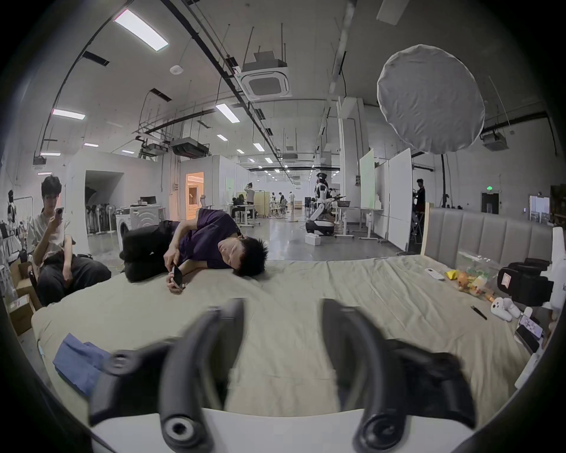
<question>How much more remote from the camera is the spot at pixel (343,122) than the spot at pixel (325,224) in m?</question>
<answer>approximately 1.23 m</answer>
<question>In this photo, does the spot at pixel (183,205) lie less than 4.5 m from the point the shot was taken from? True or false?</question>
<answer>false</answer>
<question>I'd like to know how much farther the spot at pixel (314,145) is than the spot at pixel (360,142) from where the camera is. Report lengths in m.</question>
<answer>approximately 1.87 m</answer>
<question>How far away does the spot at pixel (363,112) sit from the point where this was shot in m?</question>
<answer>approximately 5.01 m</answer>
<question>I'd like the distance from the camera to the spot at pixel (250,345). Report lengths in m.</question>
<answer>approximately 0.36 m</answer>
